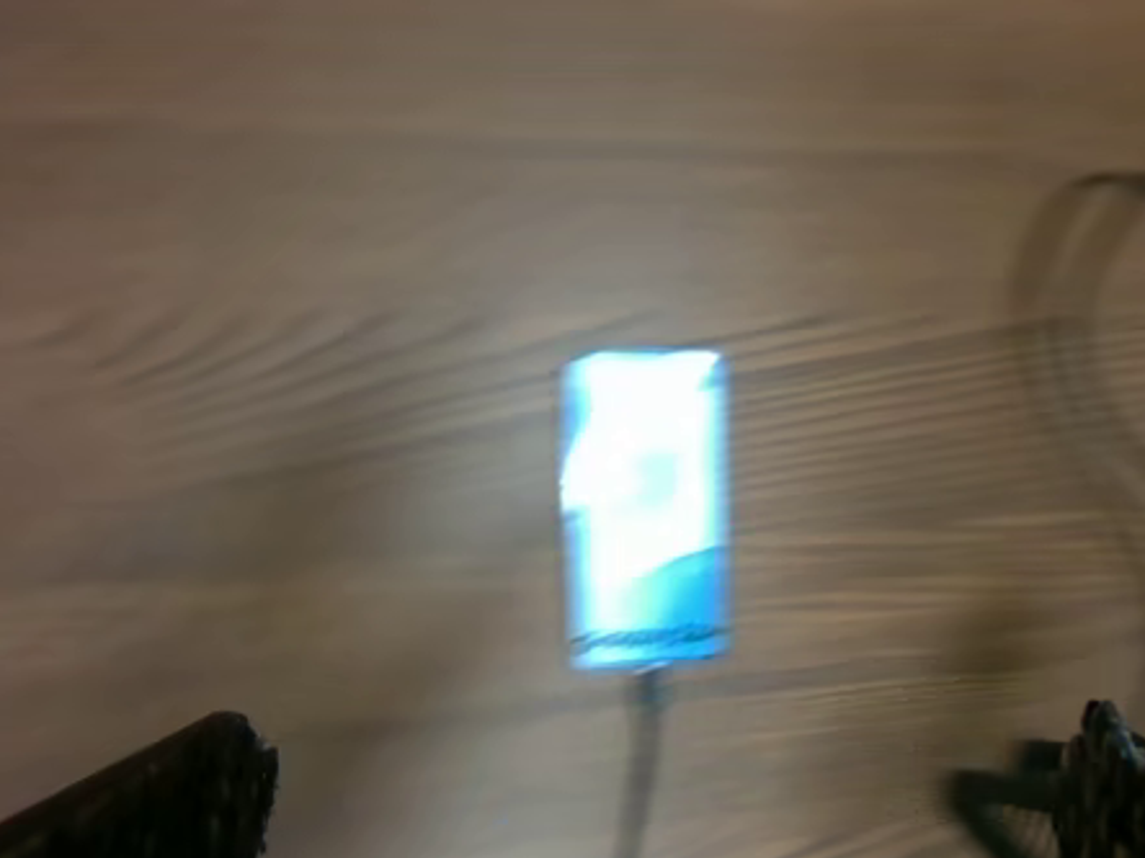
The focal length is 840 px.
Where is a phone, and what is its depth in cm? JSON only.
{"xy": [640, 410], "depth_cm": 42.5}
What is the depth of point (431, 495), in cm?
40.4
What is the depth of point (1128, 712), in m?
0.507
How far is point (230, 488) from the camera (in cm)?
38.1
